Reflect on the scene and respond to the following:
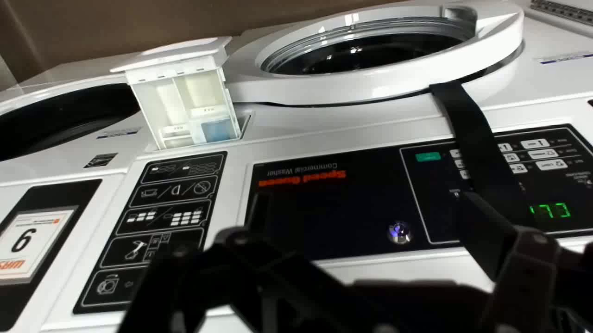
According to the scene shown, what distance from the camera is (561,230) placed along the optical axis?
0.261 m

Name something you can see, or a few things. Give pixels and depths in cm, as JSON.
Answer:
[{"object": "black strap", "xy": [468, 115], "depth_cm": 37.7}, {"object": "green button", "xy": [428, 157], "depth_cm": 34.7}]

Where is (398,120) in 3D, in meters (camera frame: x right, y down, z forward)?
(0.119, -0.057, 0.407)

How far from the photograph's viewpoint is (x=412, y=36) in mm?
732

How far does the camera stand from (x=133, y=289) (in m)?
0.282

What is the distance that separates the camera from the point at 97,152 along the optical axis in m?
0.490

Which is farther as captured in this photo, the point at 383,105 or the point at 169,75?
the point at 383,105

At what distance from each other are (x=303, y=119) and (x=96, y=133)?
1.134 feet

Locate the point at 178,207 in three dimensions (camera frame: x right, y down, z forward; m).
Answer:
(-0.126, 0.042, 0.355)

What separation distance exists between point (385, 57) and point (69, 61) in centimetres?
109.2

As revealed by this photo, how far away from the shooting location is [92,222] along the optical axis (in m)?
0.359

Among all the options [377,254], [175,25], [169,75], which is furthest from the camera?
[175,25]

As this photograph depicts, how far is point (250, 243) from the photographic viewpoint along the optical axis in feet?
0.371

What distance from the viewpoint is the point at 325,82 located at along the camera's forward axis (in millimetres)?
464

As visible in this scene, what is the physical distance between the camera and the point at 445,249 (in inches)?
10.37

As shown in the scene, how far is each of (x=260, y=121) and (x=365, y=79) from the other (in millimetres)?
154

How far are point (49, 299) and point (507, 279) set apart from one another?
34.1cm

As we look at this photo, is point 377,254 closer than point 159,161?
Yes
